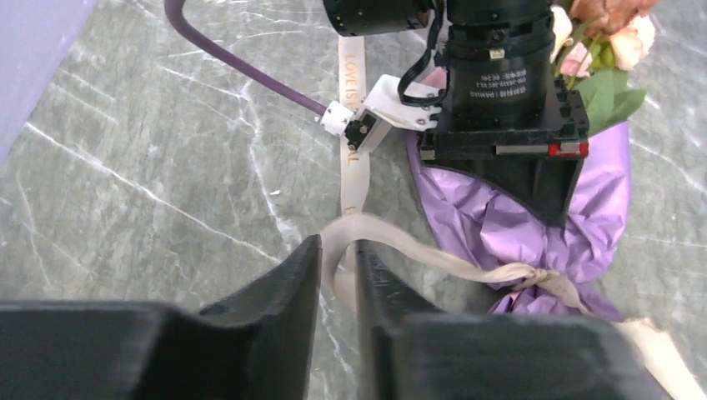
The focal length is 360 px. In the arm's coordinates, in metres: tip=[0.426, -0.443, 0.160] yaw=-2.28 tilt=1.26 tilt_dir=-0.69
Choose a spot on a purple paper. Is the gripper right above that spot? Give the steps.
Purple paper: pixel (489, 232)
Spot straight below the gripper: (357, 290)
Offset right in the picture ≈ 0.093 m
Offset up in the picture ≈ 0.033 m
Picture right, in the arm's axes = (cos(yaw), sin(yaw)) = (cos(-2.28), sin(-2.28)) = (-0.651, -0.759)
Picture up, in the arm's axes = (-sin(yaw), cos(yaw)) = (0.759, -0.651)
Move = offset right × picture right + offset up × picture up = 0.093 × (-0.651, -0.759) + 0.033 × (0.759, -0.651) = (-0.035, -0.092) m
Goal = tip + move = (0.426, -0.443) + (-0.035, -0.092) = (0.391, -0.535) m
Length of the move = √((-0.035)² + (-0.092)²) = 0.098 m
Lined up (within 0.02 m)? 0.098 ≥ 0.02, so no
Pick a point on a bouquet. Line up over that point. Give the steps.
Bouquet: pixel (604, 29)
Spot straight below the gripper: (357, 290)
Offset right in the picture ≈ 0.199 m
Offset up in the picture ≈ 0.195 m
Picture right, in the arm's axes = (cos(yaw), sin(yaw)) = (cos(-2.28), sin(-2.28)) = (-0.651, -0.759)
Picture up, in the arm's axes = (-sin(yaw), cos(yaw)) = (0.759, -0.651)
Move = offset right × picture right + offset up × picture up = 0.199 × (-0.651, -0.759) + 0.195 × (0.759, -0.651) = (0.018, -0.278) m
Goal = tip + move = (0.426, -0.443) + (0.018, -0.278) = (0.444, -0.721) m
Length of the move = √(0.018² + (-0.278)²) = 0.279 m
Already lined up (within 0.02 m)? 0.279 ≥ 0.02, so no
